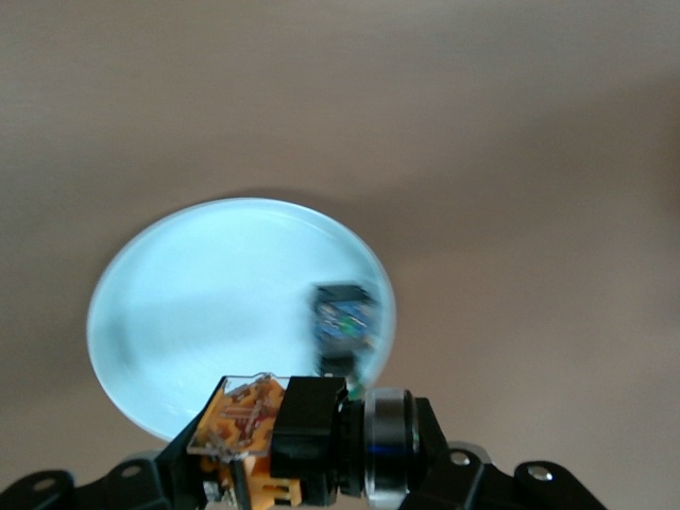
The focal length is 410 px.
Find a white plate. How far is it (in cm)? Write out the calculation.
Position in the image: (204, 300)
Edge pixels: (89, 347), (382, 268)
Size in pixels = sqrt((382 - 89)**2 + (347 - 268)**2) = 303 px
Actual size ~ 17.9 cm
Distance = focal length * actual size / size in pixels = 410 * 17.9 / 303 = 24.2 cm
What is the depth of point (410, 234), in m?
0.281
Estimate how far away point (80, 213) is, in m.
0.220
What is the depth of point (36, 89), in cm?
19.4
